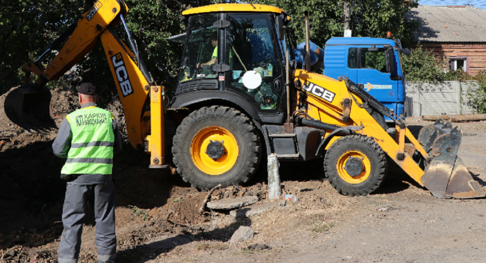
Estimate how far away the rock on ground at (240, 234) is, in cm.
544.5
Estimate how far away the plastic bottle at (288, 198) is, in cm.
677.0
